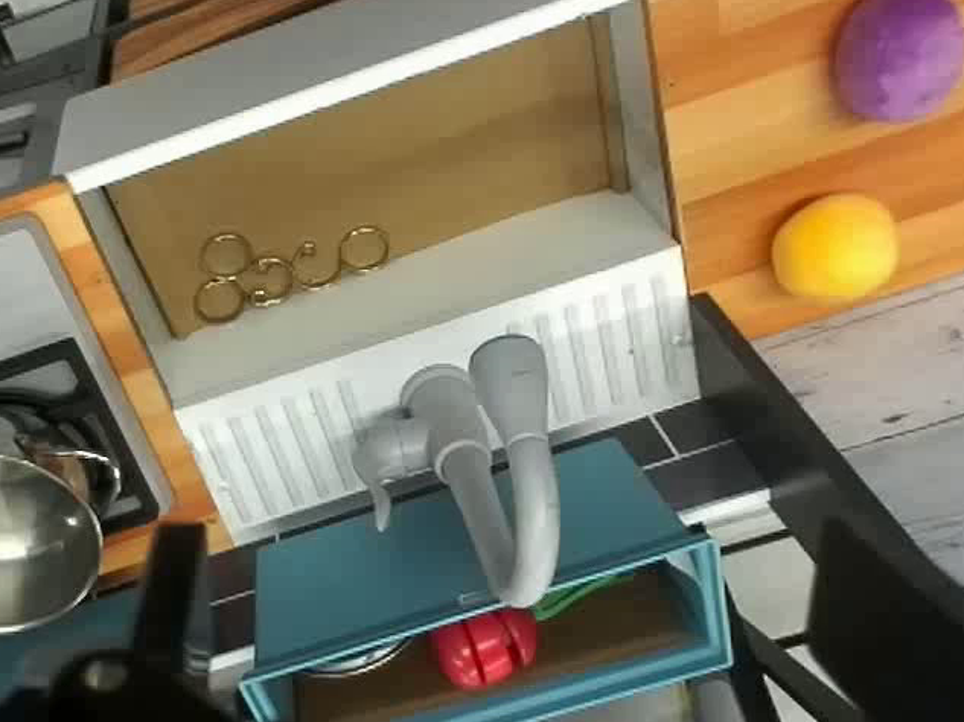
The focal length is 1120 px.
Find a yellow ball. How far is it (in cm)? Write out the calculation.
Position in the image: (835, 249)
Edge pixels: (817, 198), (852, 302)
Span in pixels = √((852 - 817)² + (302 - 198)²) = 110 px
Actual span ≈ 6.4 cm
Depth = focal length · actual span / span in pixels = 1120 · 6.4 / 110 = 65.2 cm
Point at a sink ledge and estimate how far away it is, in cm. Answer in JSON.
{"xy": [617, 345], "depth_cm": 69.4}
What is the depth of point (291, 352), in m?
0.72
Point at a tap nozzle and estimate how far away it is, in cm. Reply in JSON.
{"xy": [472, 489], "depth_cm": 62.3}
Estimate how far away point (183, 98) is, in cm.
67.0
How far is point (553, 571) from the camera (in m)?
0.55
